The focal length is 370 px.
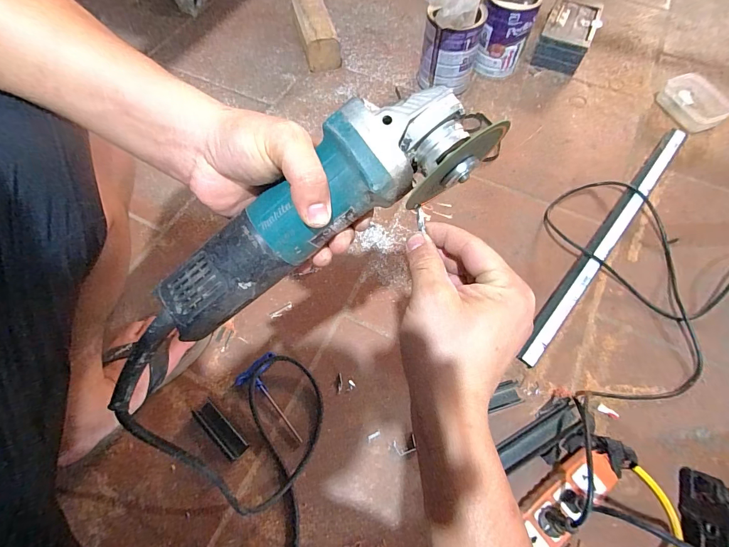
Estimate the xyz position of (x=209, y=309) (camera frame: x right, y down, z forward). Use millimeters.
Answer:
(-116, 27, 276)

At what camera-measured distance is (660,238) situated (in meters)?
0.722

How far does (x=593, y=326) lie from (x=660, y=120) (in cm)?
56.9

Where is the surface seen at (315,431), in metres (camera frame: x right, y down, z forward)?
(-0.077, 0.247, 0.573)

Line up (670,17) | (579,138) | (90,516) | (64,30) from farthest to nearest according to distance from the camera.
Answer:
(670,17) > (579,138) > (90,516) > (64,30)

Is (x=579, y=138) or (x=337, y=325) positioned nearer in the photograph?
(x=337, y=325)

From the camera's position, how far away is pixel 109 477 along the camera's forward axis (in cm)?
54.4

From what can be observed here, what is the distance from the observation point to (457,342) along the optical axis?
224 mm

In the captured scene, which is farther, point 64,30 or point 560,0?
point 560,0

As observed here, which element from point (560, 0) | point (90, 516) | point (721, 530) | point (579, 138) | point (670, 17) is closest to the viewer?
point (721, 530)

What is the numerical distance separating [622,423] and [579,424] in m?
0.070

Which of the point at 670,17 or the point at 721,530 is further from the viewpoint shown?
the point at 670,17

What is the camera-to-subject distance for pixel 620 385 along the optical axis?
0.602 meters

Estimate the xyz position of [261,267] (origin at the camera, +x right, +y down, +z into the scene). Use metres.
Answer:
(-0.075, -0.004, 0.267)

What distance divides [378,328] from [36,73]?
1.718 ft

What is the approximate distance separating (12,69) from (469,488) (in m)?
0.377

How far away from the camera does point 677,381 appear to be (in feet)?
1.979

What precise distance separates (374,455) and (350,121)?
48.9 cm

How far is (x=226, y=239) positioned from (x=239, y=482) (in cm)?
43.9

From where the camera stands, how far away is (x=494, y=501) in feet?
0.633

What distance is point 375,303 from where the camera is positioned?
0.668 m

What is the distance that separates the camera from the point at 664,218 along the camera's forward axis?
2.437ft

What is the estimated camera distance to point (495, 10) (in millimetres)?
801
